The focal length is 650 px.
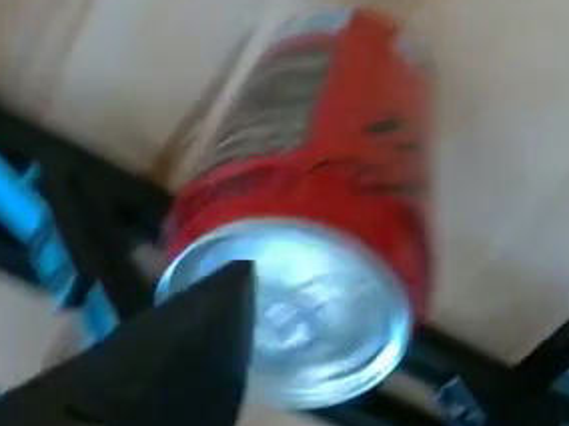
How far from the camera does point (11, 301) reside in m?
0.337

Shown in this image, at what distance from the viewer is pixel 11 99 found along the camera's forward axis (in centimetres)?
27.4

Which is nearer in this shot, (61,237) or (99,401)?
(99,401)

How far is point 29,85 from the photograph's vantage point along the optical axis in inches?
10.58

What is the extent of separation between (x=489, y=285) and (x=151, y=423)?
23.9 centimetres

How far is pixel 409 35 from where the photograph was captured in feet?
0.732

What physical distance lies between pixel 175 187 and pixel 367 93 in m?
0.138

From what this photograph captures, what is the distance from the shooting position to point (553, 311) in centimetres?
28.6

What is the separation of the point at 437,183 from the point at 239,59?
9.2cm

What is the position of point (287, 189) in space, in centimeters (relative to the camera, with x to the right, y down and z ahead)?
(0.1, -0.5, 13.3)

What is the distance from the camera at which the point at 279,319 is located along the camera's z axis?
145 millimetres

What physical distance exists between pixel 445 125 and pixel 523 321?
11.0cm

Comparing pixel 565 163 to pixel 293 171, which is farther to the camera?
pixel 565 163

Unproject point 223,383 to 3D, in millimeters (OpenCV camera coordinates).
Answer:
(-8, 23, 90)

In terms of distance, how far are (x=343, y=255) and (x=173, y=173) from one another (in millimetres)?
164

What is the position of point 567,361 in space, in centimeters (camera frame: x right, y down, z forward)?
(13.3, 7.0, 29.4)

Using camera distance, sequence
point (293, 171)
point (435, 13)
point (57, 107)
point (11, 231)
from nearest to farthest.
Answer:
point (293, 171), point (435, 13), point (57, 107), point (11, 231)

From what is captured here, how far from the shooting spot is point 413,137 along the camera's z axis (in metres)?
0.165

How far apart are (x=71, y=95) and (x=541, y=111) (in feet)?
0.603

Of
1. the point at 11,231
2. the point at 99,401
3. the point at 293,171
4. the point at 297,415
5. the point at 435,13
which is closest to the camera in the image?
the point at 99,401

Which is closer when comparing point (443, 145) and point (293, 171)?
point (293, 171)

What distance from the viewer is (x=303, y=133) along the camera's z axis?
0.146 m

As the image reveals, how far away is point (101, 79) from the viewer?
260 mm
